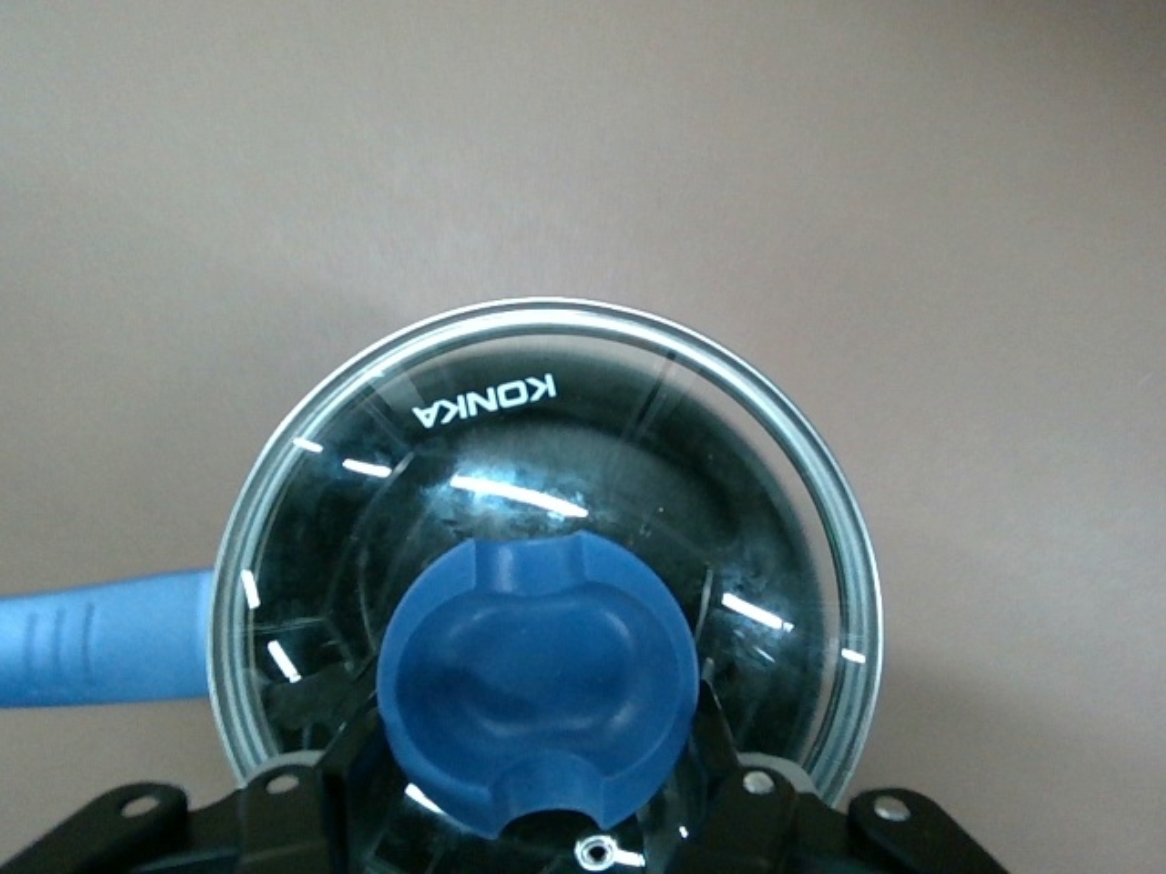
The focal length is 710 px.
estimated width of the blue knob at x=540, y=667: 63 mm
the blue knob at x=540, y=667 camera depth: 142 mm
